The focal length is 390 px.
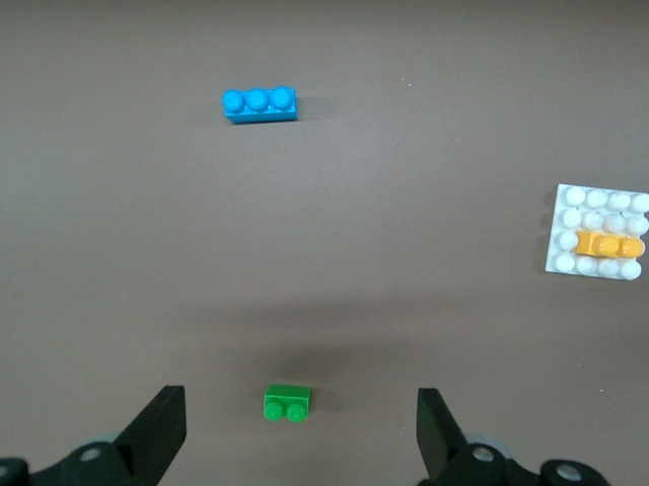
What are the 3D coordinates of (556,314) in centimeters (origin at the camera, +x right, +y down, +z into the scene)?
(33.9, 10.0, 57.9)

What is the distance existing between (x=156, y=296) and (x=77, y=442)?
266 millimetres

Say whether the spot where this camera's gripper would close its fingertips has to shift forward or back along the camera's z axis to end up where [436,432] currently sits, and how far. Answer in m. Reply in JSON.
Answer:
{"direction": "back", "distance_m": 0.042}

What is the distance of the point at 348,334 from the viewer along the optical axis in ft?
1.914

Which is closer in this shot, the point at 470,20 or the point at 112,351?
the point at 470,20

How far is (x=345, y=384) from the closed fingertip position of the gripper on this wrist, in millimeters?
451

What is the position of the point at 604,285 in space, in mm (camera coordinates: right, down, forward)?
(410, 56, 576)

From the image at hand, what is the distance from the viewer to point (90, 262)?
1.889ft

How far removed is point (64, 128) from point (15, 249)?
19.4cm

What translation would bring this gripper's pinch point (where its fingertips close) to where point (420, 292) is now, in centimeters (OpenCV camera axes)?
(14.6, 0.3, 41.2)

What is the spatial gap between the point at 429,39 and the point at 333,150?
20.3cm

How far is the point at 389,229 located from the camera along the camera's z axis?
1.865 ft

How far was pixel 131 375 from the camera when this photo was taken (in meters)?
0.591

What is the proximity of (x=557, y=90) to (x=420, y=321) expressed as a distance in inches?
15.02

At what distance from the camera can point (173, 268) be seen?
0.576 meters

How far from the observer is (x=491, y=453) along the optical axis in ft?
0.338

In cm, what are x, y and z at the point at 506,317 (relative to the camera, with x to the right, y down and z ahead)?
(26.5, 10.4, 58.0)

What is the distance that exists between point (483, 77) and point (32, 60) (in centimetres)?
63.3

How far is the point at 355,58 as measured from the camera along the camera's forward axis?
1.793 ft

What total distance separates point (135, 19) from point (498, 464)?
0.658 metres

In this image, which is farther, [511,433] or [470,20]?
[511,433]

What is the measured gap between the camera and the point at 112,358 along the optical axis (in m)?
0.589

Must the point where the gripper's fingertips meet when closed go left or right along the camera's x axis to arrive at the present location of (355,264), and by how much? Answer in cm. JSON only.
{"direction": "right", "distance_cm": 5.1}

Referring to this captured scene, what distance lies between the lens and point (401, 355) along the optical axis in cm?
58.6
